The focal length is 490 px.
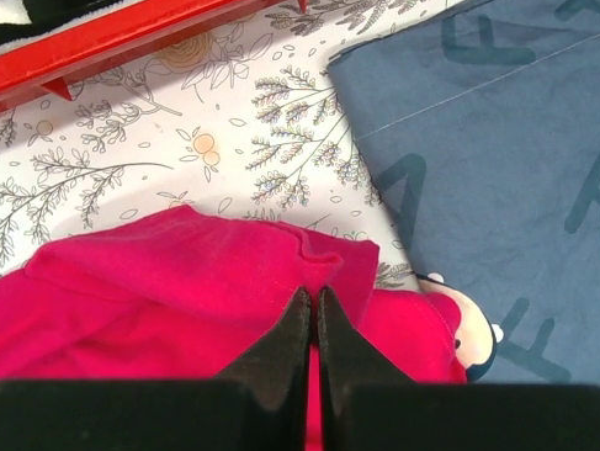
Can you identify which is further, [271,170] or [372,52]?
[271,170]

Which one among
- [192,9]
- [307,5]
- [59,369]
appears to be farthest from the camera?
[307,5]

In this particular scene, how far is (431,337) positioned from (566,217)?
0.111m

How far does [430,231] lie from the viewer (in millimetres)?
280

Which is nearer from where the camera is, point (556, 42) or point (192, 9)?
point (192, 9)

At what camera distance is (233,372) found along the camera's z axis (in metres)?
0.084

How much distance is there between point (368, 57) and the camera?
274 millimetres

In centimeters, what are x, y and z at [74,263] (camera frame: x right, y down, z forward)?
(-12.6, 2.1, 27.3)

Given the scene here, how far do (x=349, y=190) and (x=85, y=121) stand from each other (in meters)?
0.164

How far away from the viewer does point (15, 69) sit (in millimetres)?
216

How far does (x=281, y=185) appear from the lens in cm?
30.2

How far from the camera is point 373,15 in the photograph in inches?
11.79

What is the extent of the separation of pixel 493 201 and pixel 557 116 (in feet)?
0.211

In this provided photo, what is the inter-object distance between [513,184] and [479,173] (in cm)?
2.1

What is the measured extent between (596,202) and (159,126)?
26.9cm

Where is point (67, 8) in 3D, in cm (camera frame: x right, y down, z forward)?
(-11.6, -10.8, 24.5)

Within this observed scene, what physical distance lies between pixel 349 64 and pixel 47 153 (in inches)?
7.34

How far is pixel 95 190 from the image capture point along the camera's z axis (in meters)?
0.297

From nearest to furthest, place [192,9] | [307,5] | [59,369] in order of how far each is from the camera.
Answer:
[192,9]
[59,369]
[307,5]

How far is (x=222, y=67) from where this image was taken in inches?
11.68

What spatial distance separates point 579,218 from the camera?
28.4 cm

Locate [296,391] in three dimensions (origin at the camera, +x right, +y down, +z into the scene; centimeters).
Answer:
(-0.1, 2.5, 7.3)
